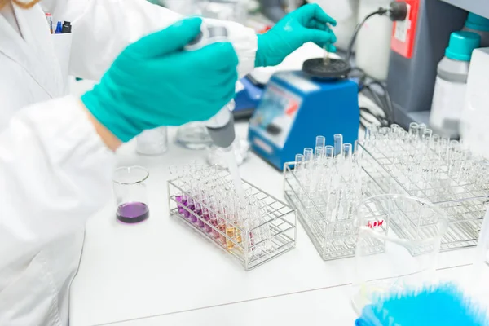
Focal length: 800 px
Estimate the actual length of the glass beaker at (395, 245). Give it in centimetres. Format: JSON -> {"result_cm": 15.6}
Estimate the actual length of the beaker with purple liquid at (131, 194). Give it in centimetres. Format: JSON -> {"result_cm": 7.7}
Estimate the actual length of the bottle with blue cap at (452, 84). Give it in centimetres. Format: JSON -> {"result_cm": 15.9}
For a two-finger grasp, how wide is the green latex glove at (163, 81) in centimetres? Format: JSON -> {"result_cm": 9.9}
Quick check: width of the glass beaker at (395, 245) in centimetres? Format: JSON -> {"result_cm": 10.6}
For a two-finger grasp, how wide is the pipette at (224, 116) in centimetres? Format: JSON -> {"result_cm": 4.0}
